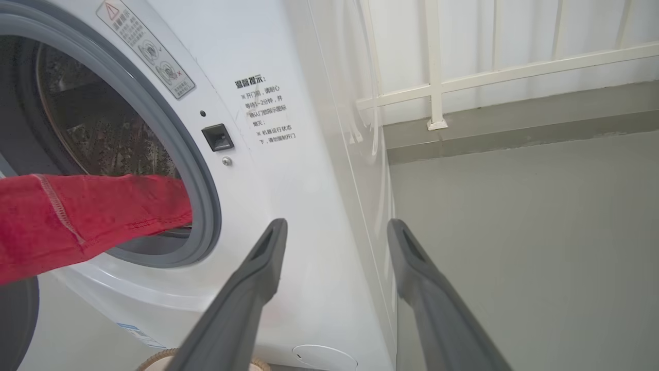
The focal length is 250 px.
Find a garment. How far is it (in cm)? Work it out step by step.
Location: (92, 216)
Endpoints: (75, 175), (98, 254)
Size in the image = √((98 - 75)² + (254 - 175)²) = 82 px
Actual size ≈ 8.0 cm
Depth = focal length · actual size / size in the image = 250 · 8.0 / 82 = 24.4 cm
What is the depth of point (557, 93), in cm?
87.5
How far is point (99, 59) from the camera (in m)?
0.180
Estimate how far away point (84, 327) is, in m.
0.678
